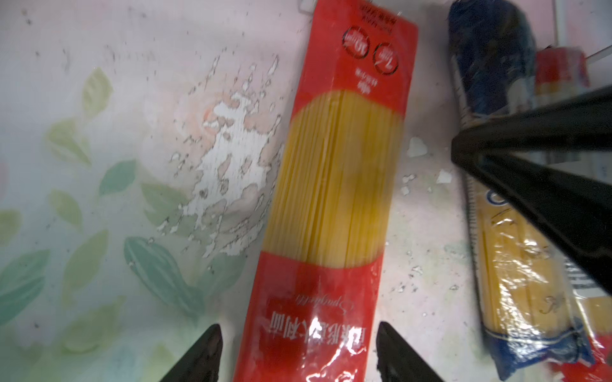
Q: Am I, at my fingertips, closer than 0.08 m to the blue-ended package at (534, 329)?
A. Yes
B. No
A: B
